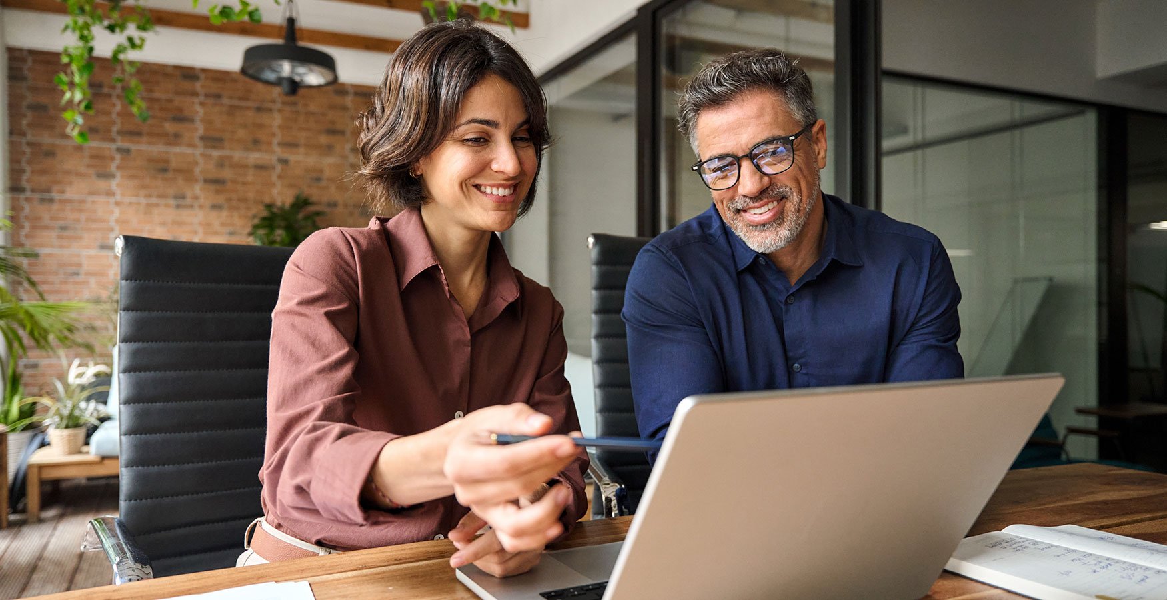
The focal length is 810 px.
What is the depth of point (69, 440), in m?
4.332
